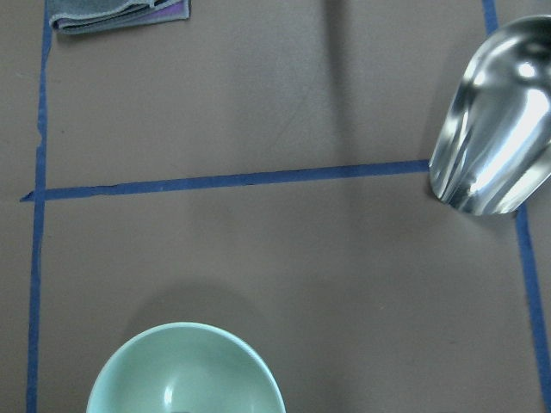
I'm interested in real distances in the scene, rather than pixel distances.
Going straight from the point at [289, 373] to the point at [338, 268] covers 91 mm.
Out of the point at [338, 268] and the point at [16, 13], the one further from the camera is the point at [16, 13].
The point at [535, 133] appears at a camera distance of 296 mm.
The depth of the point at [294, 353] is 315 mm.
